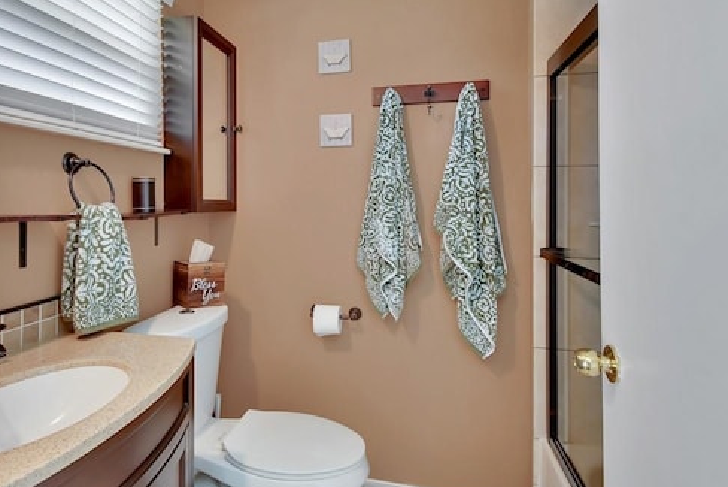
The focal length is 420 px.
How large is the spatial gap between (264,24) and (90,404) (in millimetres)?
1647

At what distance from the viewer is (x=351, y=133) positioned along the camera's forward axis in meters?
1.82

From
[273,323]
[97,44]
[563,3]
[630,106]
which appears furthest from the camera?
[273,323]

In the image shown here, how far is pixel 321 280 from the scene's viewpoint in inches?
74.6

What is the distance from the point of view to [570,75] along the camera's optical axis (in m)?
1.49

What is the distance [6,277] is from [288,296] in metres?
1.09

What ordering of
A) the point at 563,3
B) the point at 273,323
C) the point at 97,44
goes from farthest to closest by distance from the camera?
1. the point at 273,323
2. the point at 563,3
3. the point at 97,44

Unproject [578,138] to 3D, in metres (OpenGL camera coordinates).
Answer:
(0.70, 0.36, -1.47)

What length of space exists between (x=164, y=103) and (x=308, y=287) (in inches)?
38.4

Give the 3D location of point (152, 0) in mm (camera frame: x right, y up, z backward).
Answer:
(-795, 911, -1474)

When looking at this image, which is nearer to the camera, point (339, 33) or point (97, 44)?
point (97, 44)

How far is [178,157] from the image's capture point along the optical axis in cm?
161

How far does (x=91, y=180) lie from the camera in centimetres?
126

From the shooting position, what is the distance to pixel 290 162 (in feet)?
6.15

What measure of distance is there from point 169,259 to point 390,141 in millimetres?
1022

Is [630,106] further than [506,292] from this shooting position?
No

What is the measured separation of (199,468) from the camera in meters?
1.40

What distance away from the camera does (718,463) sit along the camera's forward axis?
548 mm

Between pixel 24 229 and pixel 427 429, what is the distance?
1.63 meters

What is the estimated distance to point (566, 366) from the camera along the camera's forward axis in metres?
1.61

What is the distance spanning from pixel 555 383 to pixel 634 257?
1.11 meters

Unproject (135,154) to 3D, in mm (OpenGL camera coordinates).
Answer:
(-838, 324, -1455)

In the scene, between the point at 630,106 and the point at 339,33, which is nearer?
the point at 630,106
